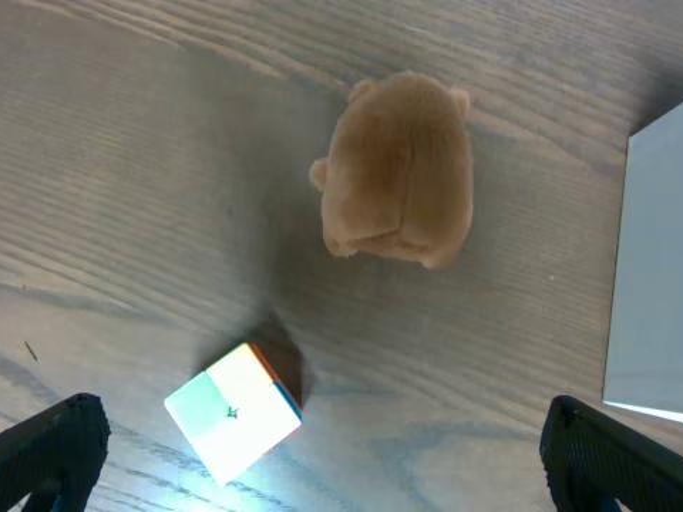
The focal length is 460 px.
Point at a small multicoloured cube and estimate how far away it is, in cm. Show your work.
Position in the image: (234, 410)
Endpoints: (191, 444), (280, 381)
Span in pixels = sqrt((280 - 191)^2 + (444 - 381)^2) = 109 px
Actual span ≈ 5.1 cm
Distance from the camera = focal length * actual span / span in pixels = 460 * 5.1 / 109 = 21.5 cm
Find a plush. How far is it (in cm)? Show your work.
Position in the image: (392, 177)
Endpoints: (390, 77), (390, 256)
Span in pixels = 256 - 77 = 179 px
Actual span ≈ 9.6 cm
Distance from the camera = focal length * actual span / span in pixels = 460 * 9.6 / 179 = 24.7 cm
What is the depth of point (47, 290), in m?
0.28
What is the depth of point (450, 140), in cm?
23.5
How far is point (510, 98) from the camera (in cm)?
32.7
